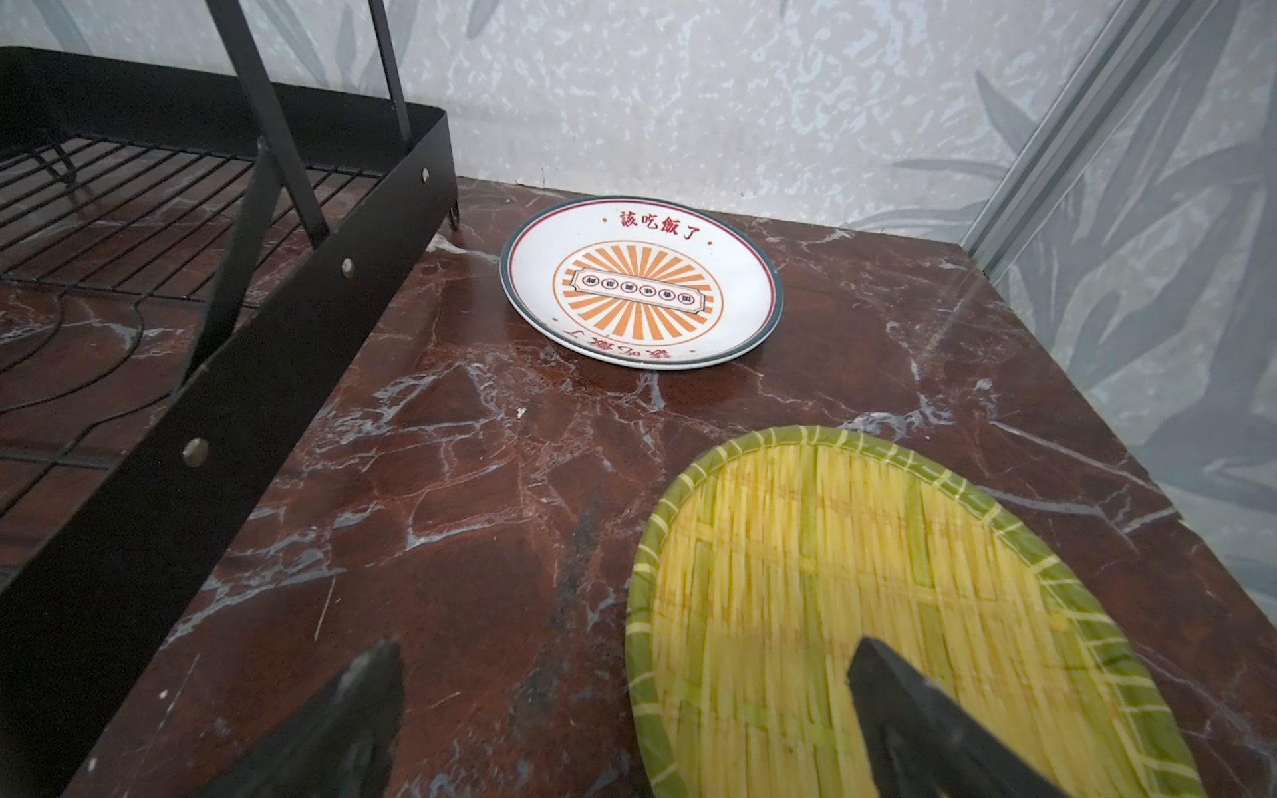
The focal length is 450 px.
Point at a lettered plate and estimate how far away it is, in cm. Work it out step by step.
Location: (640, 284)
Endpoints: (501, 257), (780, 309)
Size in pixels = sqrt((780 - 501)^2 + (309 - 257)^2) = 284 px
Actual size: about 17.9 cm
Depth = focal length * actual size / size in pixels = 450 * 17.9 / 284 = 28.4 cm
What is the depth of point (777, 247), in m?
0.367
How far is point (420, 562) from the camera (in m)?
0.176
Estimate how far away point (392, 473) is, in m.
0.199
